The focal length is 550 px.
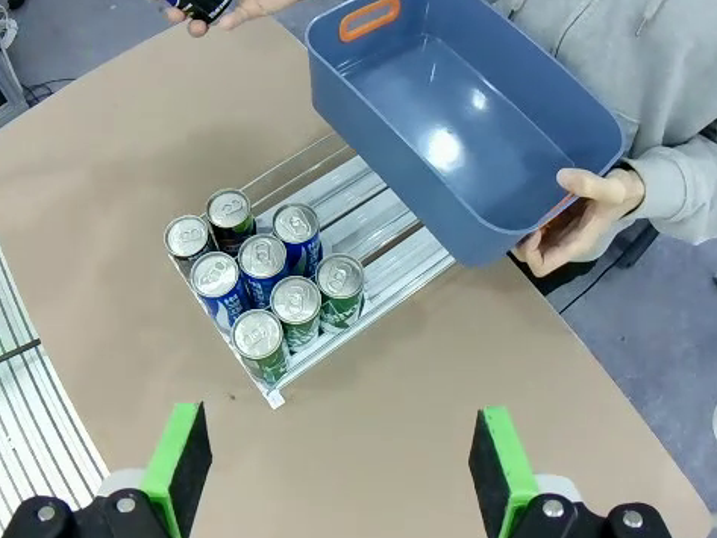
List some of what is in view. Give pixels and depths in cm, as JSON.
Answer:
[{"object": "dispenser", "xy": [372, 220], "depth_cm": 74.6}]

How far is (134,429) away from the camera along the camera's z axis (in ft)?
2.043

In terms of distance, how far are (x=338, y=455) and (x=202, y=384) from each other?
0.624 ft

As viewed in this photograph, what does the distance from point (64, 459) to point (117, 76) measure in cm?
64.2

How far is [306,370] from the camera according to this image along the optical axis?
2.181 feet

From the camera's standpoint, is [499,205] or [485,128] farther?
[485,128]

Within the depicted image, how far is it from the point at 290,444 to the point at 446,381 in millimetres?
208

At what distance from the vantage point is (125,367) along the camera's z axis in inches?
25.68

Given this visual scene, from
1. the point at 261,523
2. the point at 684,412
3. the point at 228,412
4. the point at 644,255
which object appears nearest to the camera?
the point at 261,523

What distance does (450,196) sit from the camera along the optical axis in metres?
0.443

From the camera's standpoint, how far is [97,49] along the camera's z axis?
1973 millimetres

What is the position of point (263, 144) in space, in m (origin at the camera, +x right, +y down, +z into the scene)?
(-0.142, -0.186, 0.794)

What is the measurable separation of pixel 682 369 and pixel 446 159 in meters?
1.575

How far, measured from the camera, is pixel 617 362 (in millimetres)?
1631

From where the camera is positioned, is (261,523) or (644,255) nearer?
(261,523)

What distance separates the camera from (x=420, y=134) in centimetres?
54.7

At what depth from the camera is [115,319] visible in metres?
0.676

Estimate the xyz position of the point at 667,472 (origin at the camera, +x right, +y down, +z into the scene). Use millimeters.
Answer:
(431, 278, 636)
